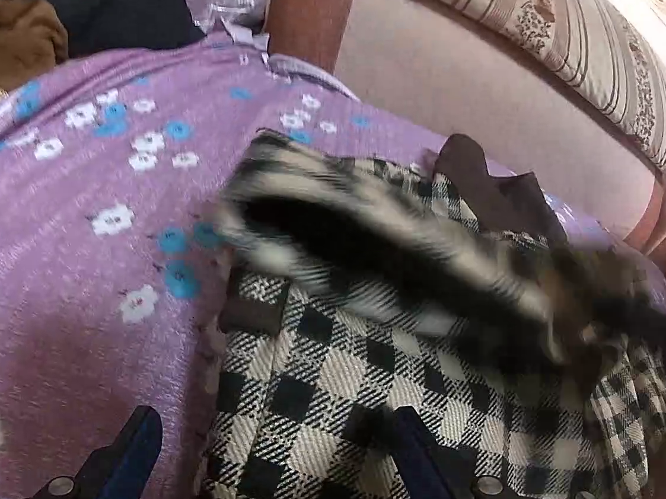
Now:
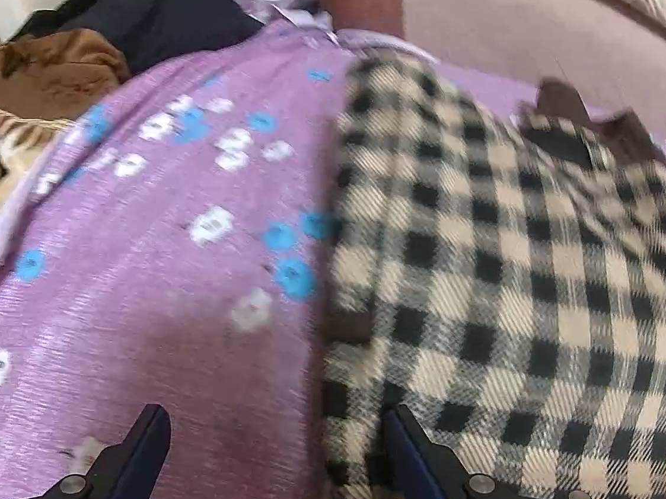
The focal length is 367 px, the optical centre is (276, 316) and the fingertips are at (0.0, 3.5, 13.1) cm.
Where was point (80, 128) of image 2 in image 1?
[11, 101]
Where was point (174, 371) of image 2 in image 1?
[64, 351]
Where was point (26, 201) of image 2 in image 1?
out of view
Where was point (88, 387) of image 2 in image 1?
out of view
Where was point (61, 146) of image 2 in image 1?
out of view
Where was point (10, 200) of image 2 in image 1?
out of view
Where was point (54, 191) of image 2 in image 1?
out of view
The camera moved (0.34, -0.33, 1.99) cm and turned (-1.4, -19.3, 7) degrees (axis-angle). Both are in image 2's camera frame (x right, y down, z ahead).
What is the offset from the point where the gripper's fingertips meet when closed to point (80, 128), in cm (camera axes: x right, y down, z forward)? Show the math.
Match in image 1: (11, 101)
Lens distortion: too large to triangulate
Depth by eye ≈ 23.4 cm
Right of the camera ≈ -15.7 cm
Down from the camera ≈ -15.0 cm
From the fingertips = (right, down, depth) − fingertips = (-15.7, -15.0, 23.4) − (0.0, 3.5, 13.1) = (-15.7, -18.5, 10.3) cm
Between the fingers? no
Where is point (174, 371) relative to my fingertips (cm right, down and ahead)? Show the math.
Match in image 1: (64, 351)
Lens distortion: too large to triangulate
Depth by eye ≈ 15.9 cm
Right of the camera ≈ -4.6 cm
Down from the camera ≈ 2.5 cm
From the fingertips = (right, down, depth) − fingertips = (-4.6, 2.5, 15.9) − (0.0, 3.5, 13.1) = (-4.6, -1.0, 2.8) cm
Between the fingers? no
